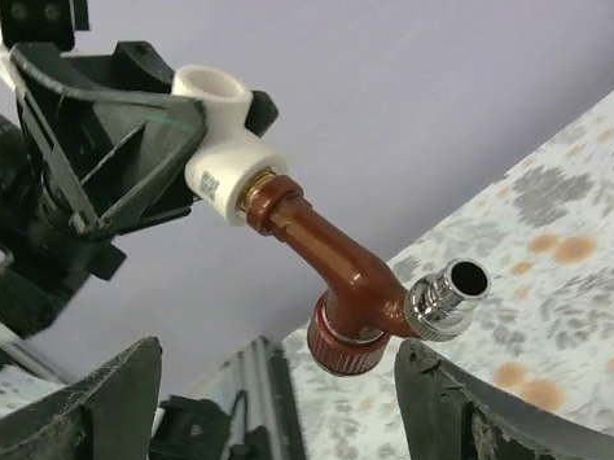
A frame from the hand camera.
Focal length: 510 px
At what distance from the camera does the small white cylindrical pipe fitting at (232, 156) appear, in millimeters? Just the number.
210
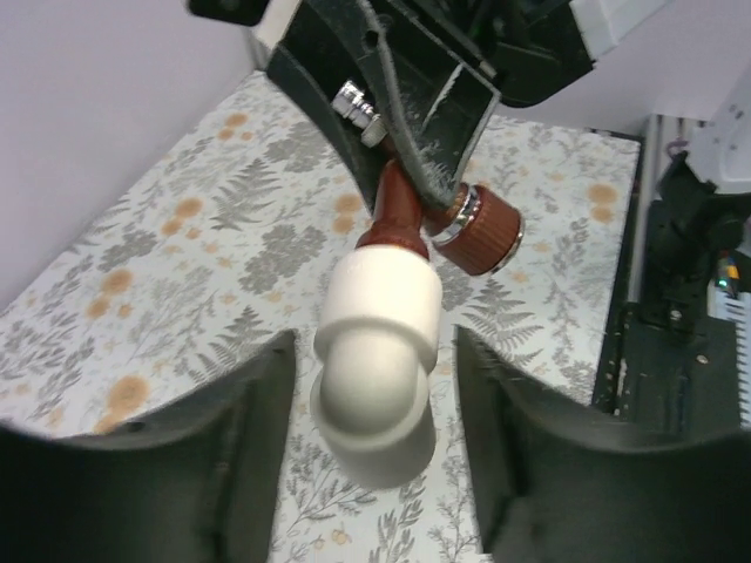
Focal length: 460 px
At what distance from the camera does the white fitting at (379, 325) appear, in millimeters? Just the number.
122
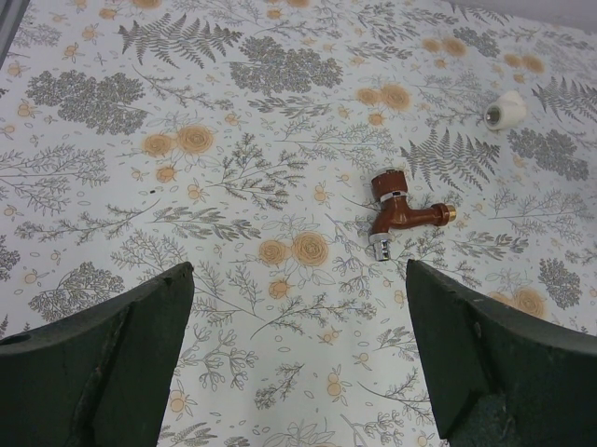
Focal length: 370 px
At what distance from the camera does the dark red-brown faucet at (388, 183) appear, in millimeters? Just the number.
406
